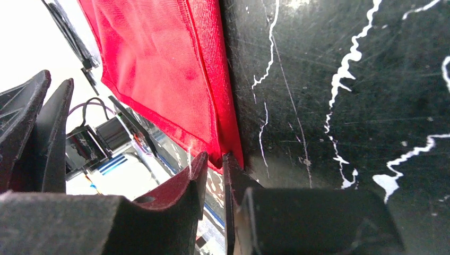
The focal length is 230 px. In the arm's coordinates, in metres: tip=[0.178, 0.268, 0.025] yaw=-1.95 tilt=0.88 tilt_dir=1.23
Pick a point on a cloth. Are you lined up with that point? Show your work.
Cloth: at (158, 35)
Where the gripper would land, going straight down: (215, 155)
Error right in the image ≈ -0.055 m
Error up in the image ≈ 0.058 m
Image right, in the arm's axes = (cos(yaw), sin(yaw)) = (cos(-1.95), sin(-1.95)) = (-0.370, -0.929)
Image up, in the arm's axes = (-sin(yaw), cos(yaw)) = (0.929, -0.370)
Move = error right × image right + error up × image up = -0.055 × (-0.370, -0.929) + 0.058 × (0.929, -0.370) = (0.074, 0.030) m
Target = tip + move = (0.178, 0.268) + (0.074, 0.030) = (0.252, 0.298) m
Distance to move = √(0.074² + 0.030²) = 0.080 m
Lined up (within 0.02 m)? 0.080 ≥ 0.02, so no
